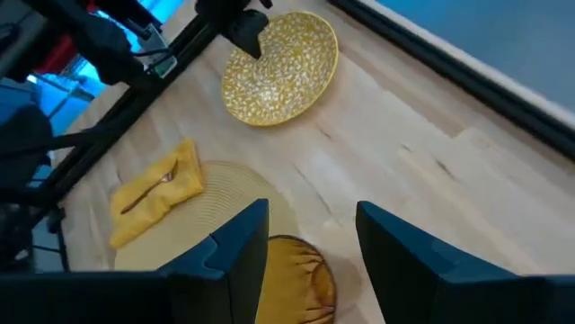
Getting the TCP in line with the plate seen at <274, 85> takes three centimetres left and one centimetre up.
The round woven placemat seen at <236, 185> is positioned to the gripper's left.
The gripper's remaining advance to be level with the round woven placemat seen at <236, 185> is thirty-three centimetres.
